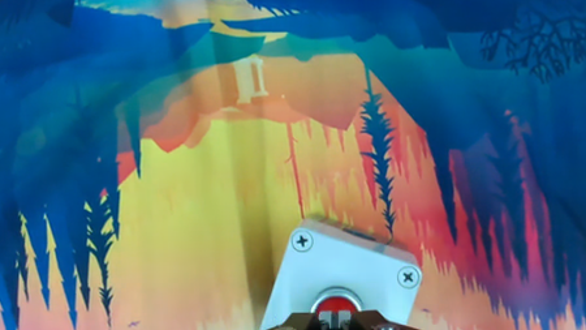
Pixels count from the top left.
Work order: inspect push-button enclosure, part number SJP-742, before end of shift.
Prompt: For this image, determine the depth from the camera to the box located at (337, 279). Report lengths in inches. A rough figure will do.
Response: 12 inches

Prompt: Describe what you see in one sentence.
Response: A pale housing with screws in its corners and a round button sits on a colourful surface printed with a forest scene in blue, yellow, orange and pink, with part of my gripper at the edge of the view.

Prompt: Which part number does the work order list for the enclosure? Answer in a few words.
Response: Part number SJP-742

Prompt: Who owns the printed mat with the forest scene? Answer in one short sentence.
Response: I can't tell who owns it from the picture.

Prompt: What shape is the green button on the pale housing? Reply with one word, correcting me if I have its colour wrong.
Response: Red

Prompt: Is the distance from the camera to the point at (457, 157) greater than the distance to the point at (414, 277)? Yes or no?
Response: yes

